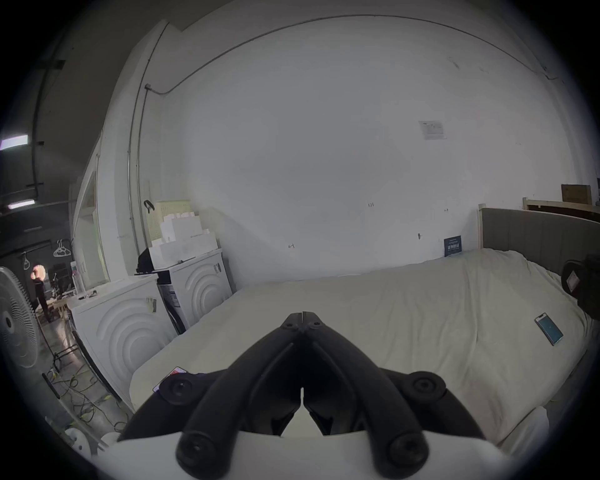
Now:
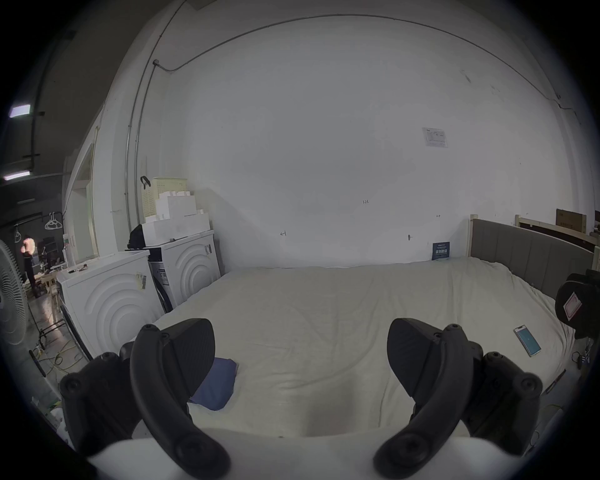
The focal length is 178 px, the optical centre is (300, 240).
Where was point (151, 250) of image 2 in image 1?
[159, 273]
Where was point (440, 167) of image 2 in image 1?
[442, 160]
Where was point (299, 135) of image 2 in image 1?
[296, 145]
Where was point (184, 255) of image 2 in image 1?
[193, 276]
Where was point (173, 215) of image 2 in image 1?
[179, 237]
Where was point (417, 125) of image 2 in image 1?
[412, 120]
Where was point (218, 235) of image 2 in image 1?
[227, 253]
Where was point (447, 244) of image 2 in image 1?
[458, 238]
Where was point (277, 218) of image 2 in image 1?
[283, 231]
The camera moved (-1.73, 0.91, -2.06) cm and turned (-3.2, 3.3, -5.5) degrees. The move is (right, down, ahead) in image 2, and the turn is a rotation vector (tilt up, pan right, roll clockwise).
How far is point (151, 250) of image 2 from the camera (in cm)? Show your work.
In image 1: (159, 273)
Lens distortion: too large to triangulate
Depth by eye ≈ 85.3 cm
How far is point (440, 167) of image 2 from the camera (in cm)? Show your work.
In image 1: (442, 160)
Lens distortion: too large to triangulate
Depth by eye ≈ 104.5 cm
